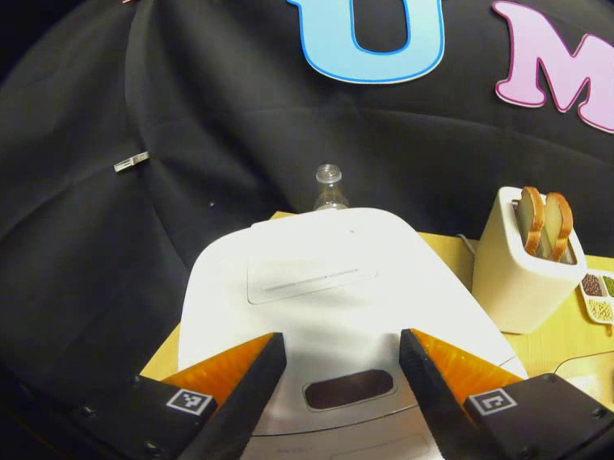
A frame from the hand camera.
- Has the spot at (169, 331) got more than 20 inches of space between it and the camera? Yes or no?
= yes
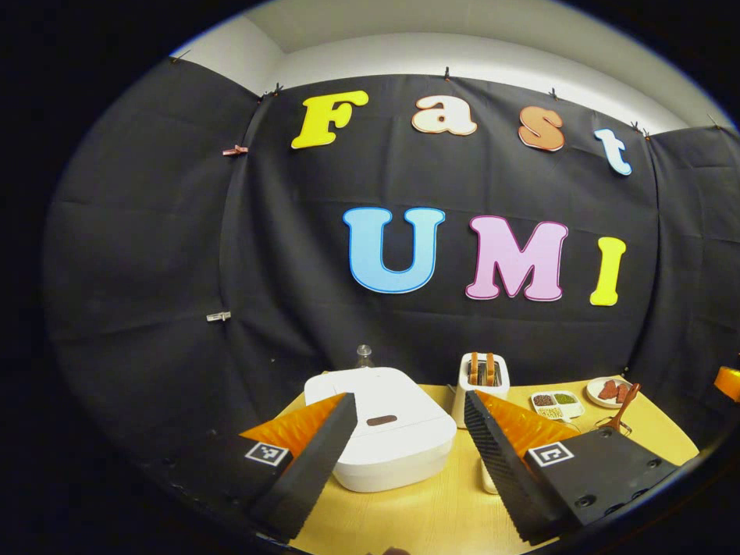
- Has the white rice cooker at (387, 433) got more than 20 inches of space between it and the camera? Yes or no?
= no
